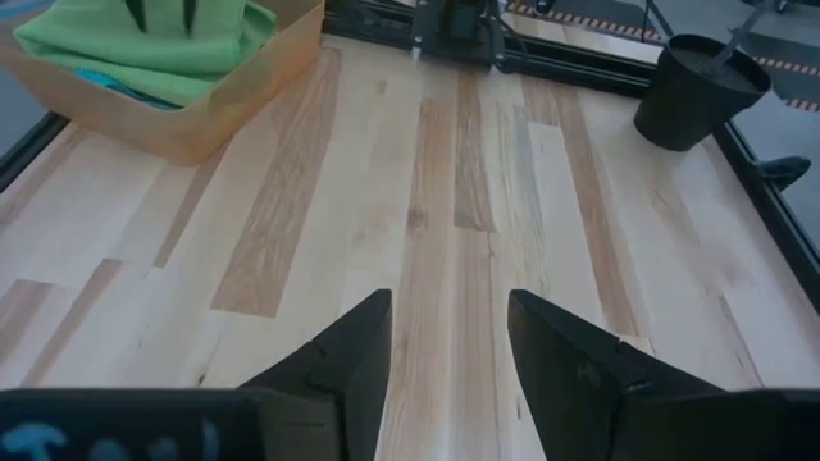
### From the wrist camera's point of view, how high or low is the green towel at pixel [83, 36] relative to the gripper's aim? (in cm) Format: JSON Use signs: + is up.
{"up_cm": 8.9}

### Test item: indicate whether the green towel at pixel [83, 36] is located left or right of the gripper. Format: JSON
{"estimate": "left"}

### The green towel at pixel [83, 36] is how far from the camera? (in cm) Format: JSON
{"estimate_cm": 34.8}

